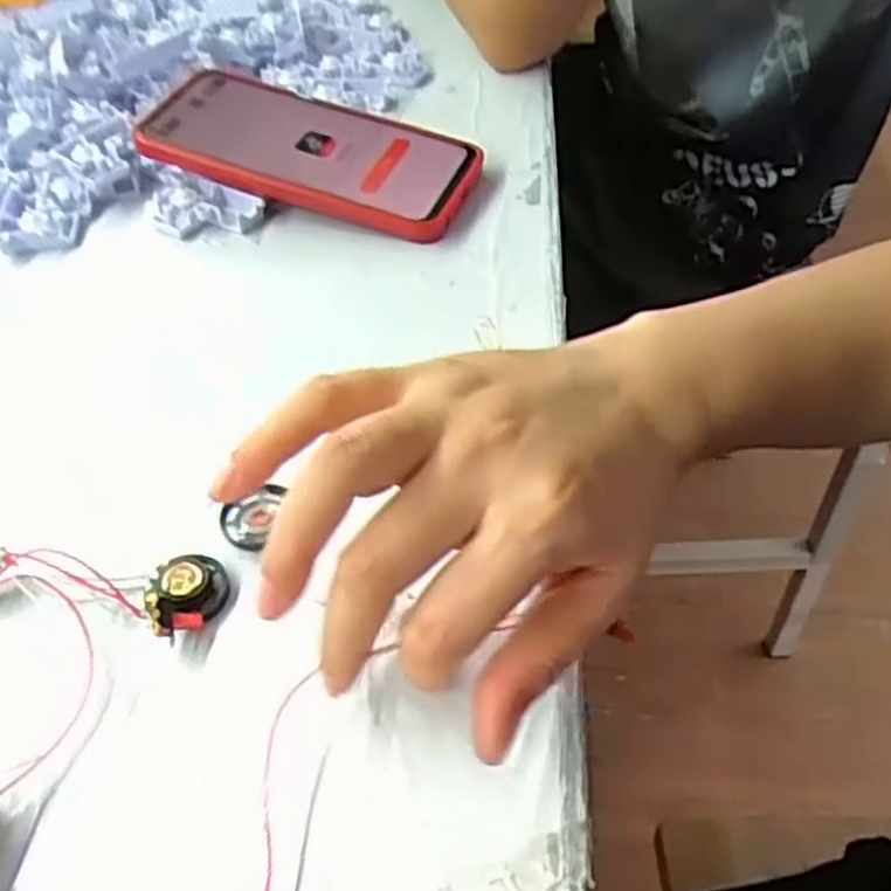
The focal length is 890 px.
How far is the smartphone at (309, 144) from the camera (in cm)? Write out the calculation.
Edge pixels: (152, 108), (465, 201)
Real size parallel to the image plane ≈ 16.4 cm
Apparent size = √((465 - 152)² + (201 - 108)²) = 327 px
Distance = focal length × real size / apparent size = 890 × 16.4 / 327 = 44.6 cm
